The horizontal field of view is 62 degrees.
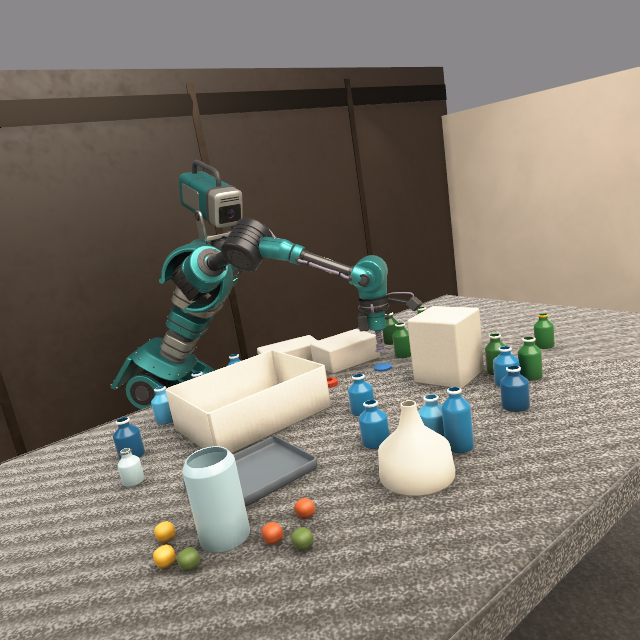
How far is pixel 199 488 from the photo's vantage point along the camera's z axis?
2.161 ft

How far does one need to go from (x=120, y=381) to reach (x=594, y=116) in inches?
86.26

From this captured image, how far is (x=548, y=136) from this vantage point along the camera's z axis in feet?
8.08

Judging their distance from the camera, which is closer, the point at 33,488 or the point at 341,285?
the point at 33,488

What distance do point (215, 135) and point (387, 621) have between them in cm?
195.8

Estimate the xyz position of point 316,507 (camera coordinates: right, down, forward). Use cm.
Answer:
(-0.5, 26.4, 74.6)

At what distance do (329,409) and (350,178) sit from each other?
173.6cm

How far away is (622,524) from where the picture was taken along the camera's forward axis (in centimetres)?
163.8

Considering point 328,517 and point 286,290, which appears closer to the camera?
point 328,517

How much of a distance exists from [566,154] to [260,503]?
228.5cm

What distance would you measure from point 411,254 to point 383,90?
0.84 m

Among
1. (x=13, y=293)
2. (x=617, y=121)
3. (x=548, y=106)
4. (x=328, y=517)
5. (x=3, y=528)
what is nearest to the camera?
(x=328, y=517)

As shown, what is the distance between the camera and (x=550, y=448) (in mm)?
798

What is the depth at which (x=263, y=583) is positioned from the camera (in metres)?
0.62

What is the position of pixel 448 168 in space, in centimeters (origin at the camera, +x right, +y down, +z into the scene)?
(71.6, -84.5, 295.1)

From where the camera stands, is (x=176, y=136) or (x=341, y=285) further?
(x=341, y=285)

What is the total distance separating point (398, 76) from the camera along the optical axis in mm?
2673

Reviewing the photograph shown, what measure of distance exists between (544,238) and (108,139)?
6.609ft

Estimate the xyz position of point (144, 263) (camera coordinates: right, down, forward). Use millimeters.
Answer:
(-665, -214, 2006)

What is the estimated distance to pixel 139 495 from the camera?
2.797ft

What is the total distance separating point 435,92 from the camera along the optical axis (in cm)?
283.7

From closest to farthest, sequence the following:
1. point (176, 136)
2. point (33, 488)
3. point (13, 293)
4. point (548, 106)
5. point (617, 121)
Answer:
point (33, 488)
point (13, 293)
point (176, 136)
point (617, 121)
point (548, 106)

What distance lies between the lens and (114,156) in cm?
189.9
